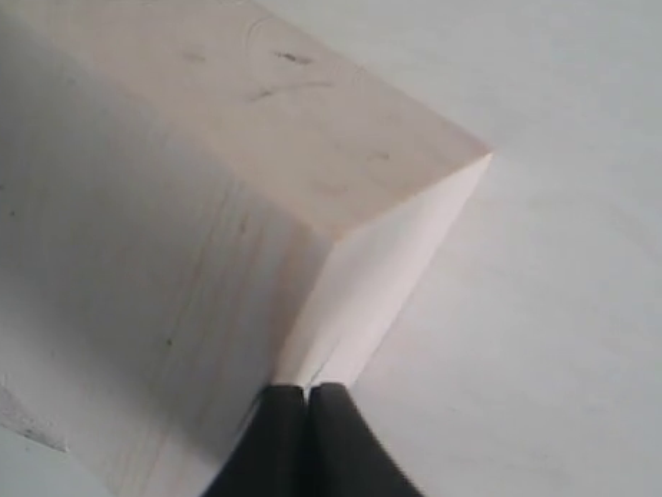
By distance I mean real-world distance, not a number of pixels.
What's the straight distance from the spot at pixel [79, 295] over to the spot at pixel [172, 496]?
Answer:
about 41 mm
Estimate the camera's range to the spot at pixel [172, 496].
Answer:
about 130 mm
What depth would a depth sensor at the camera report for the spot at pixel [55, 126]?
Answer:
about 120 mm
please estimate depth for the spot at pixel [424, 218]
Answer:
about 145 mm
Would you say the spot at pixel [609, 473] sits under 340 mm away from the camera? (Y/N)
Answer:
Y
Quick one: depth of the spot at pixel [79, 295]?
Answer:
about 128 mm
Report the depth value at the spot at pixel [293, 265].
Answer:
about 105 mm
